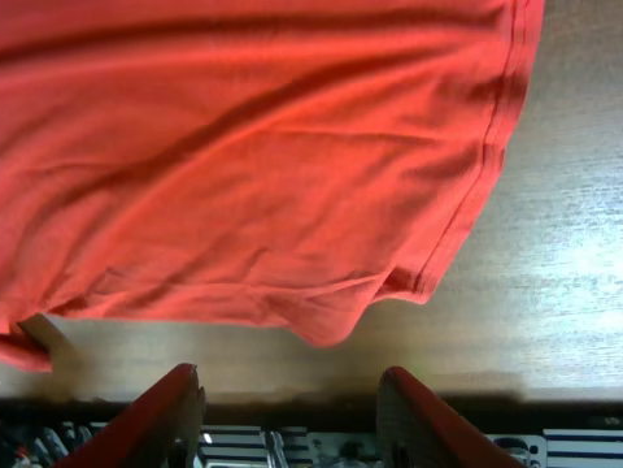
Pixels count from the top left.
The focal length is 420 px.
- fingers to the fabric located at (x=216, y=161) forward along the gripper's axis: 22.9 cm.
- the fabric left-right relation to gripper: Left.
